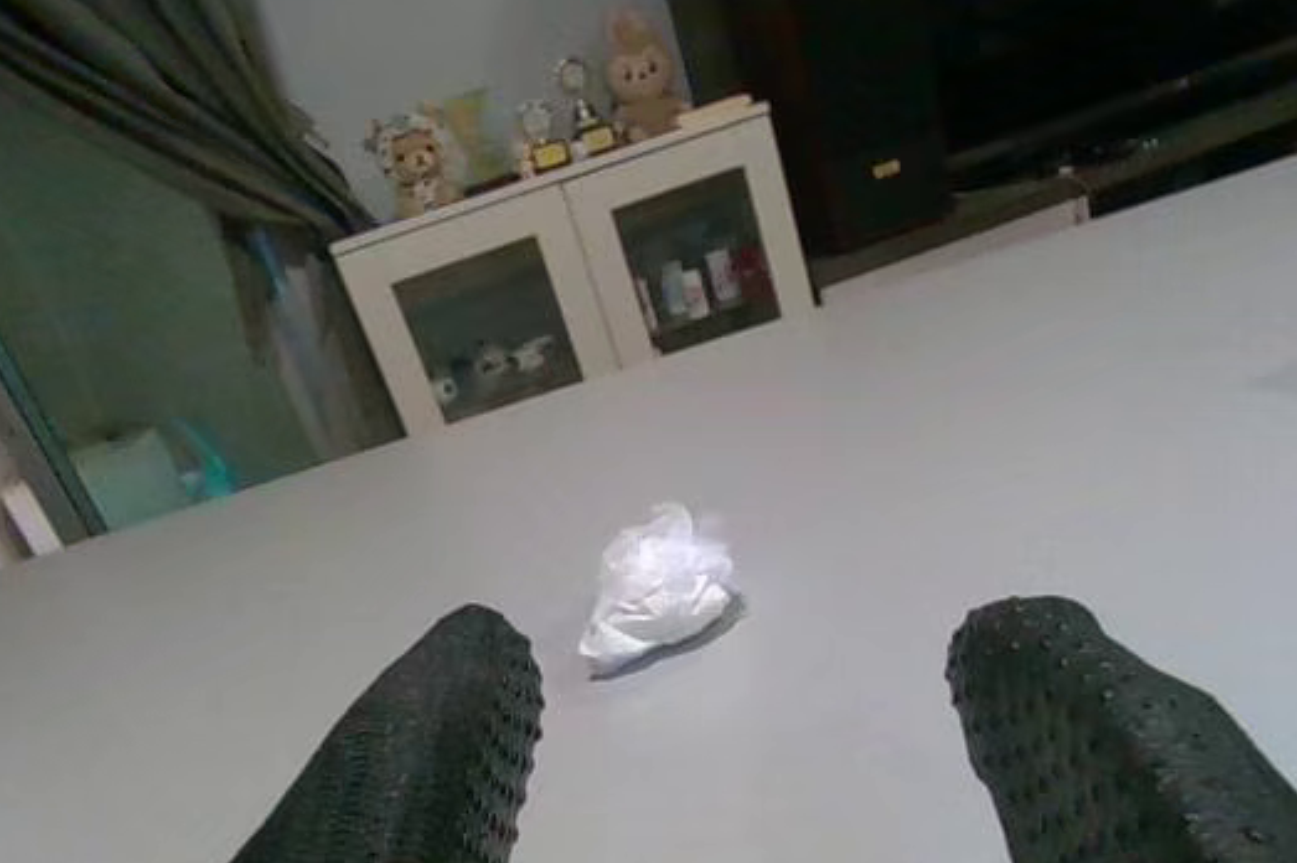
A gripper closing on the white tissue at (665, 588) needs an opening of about 4.4 centimeters.
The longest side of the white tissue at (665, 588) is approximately 6.4 centimeters.
